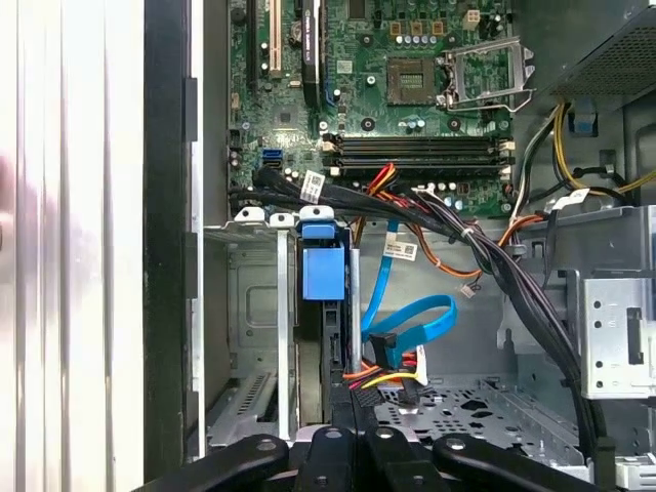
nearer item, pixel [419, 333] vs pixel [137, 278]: pixel [419, 333]
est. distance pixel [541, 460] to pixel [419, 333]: 12.0 cm
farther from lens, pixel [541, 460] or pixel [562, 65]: pixel [562, 65]
